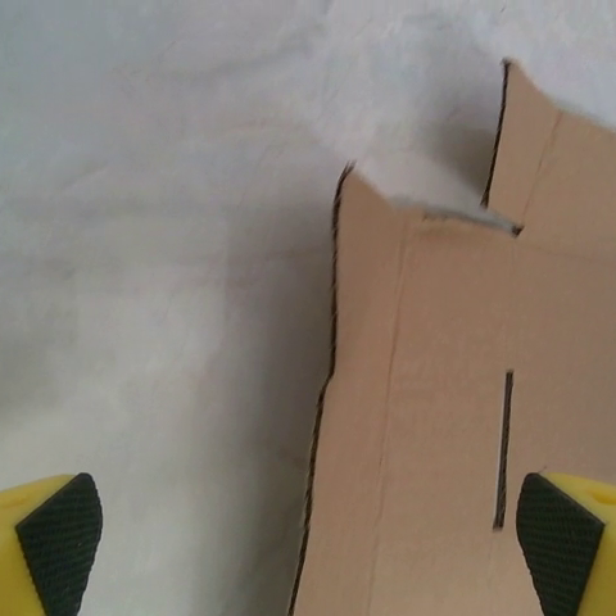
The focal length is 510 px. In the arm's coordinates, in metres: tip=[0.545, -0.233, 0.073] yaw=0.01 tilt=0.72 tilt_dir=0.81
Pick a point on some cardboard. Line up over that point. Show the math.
Cardboard: at (594, 307)
Spot straight below the gripper: (215, 451)
Gap right in the picture ~ 0.172 m
Gap up in the picture ~ 0.039 m
Picture right, in the arm's axes = (cos(yaw), sin(yaw)) = (cos(0.01), sin(0.01)) = (1.000, 0.010)
Picture up, in the arm's axes = (-sin(yaw), cos(yaw)) = (-0.010, 1.000)
Move = gap right * picture right + gap up * picture up = 0.172 * (1.000, 0.010) + 0.039 * (-0.010, 1.000) = (0.172, 0.041) m
New position = tip + move = (0.545, -0.233) + (0.172, 0.041) = (0.717, -0.192) m
Distance to move = sqrt(0.172**2 + 0.041**2) = 0.177 m
Lined up to begin with (within 0.02 m)? 0.177 >= 0.02, so no
